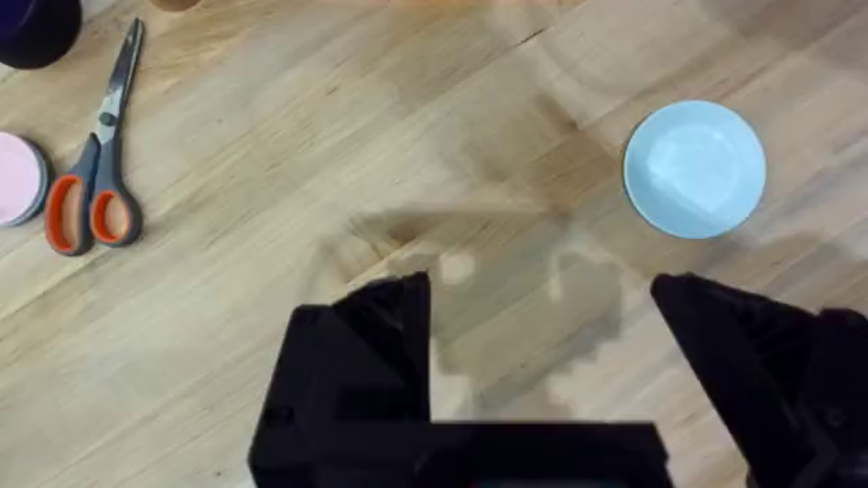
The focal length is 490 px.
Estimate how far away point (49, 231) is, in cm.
41.3
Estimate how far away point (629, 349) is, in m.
0.41
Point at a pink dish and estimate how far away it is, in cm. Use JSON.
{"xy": [21, 176], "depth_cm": 41.8}
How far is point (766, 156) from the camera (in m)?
0.41
